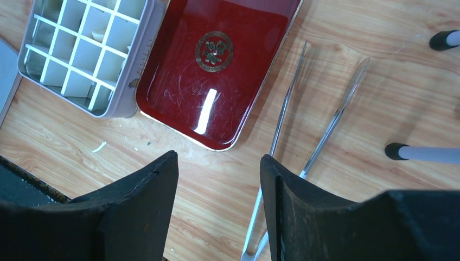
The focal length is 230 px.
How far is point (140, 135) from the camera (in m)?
0.361
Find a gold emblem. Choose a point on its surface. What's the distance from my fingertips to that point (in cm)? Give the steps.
Where the fingertips would meet: at (218, 157), depth ~ 14.9 cm
Gold emblem: at (215, 45), depth ~ 31.9 cm
Ahead = object depth - fingertip depth = 31.9 - 14.9 = 17.0 cm
Right of the fingertips ~ -1.1 cm
Down from the fingertips ~ -13.2 cm
Distance = sqrt(ahead**2 + right**2 + down**2) = sqrt(17.0**2 + (-1.1)**2 + (-13.2)**2) = 21.6 cm
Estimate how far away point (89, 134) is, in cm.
38.8
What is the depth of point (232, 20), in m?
0.312
